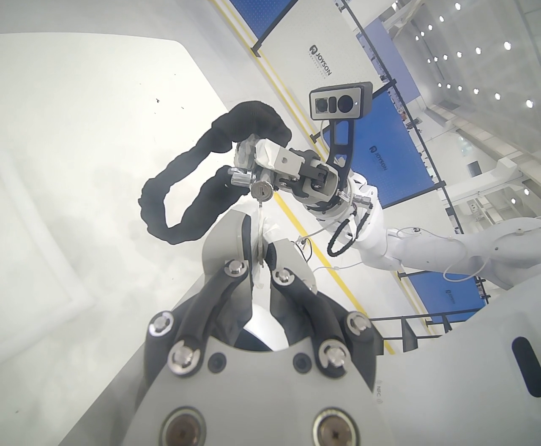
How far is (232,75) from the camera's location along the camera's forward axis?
6.859 ft

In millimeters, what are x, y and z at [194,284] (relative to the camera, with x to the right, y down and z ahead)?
(-147, 133, 432)

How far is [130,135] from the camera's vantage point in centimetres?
42.7

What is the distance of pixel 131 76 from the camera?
0.472 meters

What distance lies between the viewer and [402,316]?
77.86 inches

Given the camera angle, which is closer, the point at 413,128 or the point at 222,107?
the point at 222,107

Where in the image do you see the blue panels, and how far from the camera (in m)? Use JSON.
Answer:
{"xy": [389, 139], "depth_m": 2.578}

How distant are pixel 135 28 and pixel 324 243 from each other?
8.066ft

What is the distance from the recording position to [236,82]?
2098 mm

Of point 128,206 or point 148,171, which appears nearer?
point 128,206

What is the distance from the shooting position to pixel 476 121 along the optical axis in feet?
12.605

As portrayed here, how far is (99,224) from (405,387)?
1.909ft

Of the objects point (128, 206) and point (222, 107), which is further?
point (222, 107)

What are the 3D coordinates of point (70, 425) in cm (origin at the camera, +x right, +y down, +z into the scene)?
(-25.7, 27.2, 22.9)

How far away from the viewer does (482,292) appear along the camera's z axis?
10.327ft

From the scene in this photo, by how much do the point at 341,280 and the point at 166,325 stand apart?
235.6 centimetres

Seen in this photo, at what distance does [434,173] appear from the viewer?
2597 millimetres

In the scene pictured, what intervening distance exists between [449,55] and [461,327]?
6.108 m
